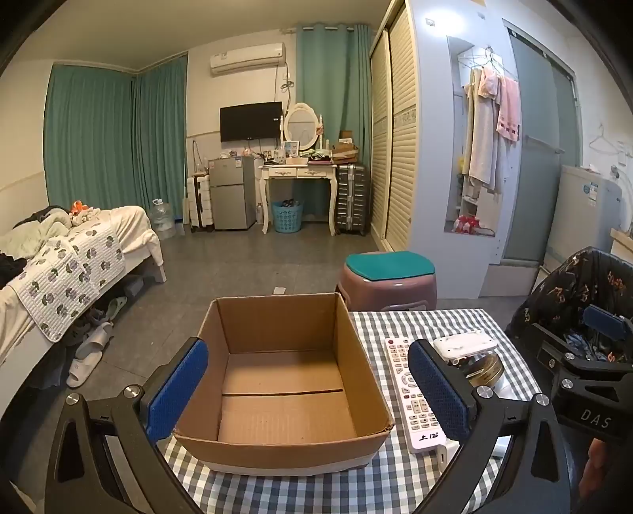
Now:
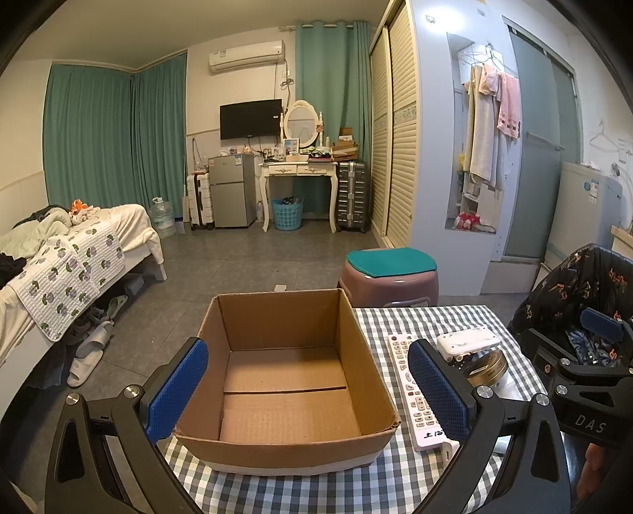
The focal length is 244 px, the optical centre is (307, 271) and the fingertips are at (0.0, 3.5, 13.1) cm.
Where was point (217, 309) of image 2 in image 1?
[216, 312]
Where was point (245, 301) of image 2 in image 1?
[244, 305]
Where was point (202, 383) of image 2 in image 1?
[201, 384]
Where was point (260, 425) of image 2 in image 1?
[257, 426]
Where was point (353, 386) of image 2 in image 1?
[350, 389]
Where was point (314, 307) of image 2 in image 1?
[312, 311]
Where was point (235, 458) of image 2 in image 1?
[233, 458]
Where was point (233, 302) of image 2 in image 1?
[232, 305]
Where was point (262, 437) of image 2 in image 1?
[260, 438]
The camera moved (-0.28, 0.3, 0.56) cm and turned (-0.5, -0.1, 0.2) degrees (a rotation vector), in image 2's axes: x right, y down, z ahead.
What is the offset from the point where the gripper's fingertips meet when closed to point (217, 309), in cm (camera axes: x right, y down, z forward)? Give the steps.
In image 1: (216, 312)
Lens distortion: small
With the camera's turn undone = (216, 312) rotated by (0.5, 0.1, -0.2) degrees = (217, 310)
Parallax in y = 310 − 309 = 1 px, too small to triangulate
Depth by eye ≈ 32.9 cm
Right of the camera ≈ -12.8 cm
Down from the camera ≈ 5.5 cm
From the fingertips = (right, down, depth) − fingertips = (-12.8, 5.5, 32.9) − (0.0, 3.5, 13.1) = (-12.8, 2.0, 19.8) cm
If I closed now, would that point be between the fingertips? no
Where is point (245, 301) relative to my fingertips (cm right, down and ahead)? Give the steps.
In image 1: (244, 305)
Lens distortion: small
With the camera's turn undone = (244, 305) rotated by (0.5, 0.1, -0.2) degrees = (245, 303)
Parallax in y = 303 − 301 = 2 px, too small to triangulate
Depth by eye ≈ 34.7 cm
Right of the camera ≈ -9.0 cm
Down from the camera ≈ 4.5 cm
From the fingertips = (right, down, depth) − fingertips = (-9.0, 4.5, 34.7) − (0.0, 3.5, 13.1) = (-9.0, 1.0, 21.6) cm
If I closed now, would that point be between the fingertips? no
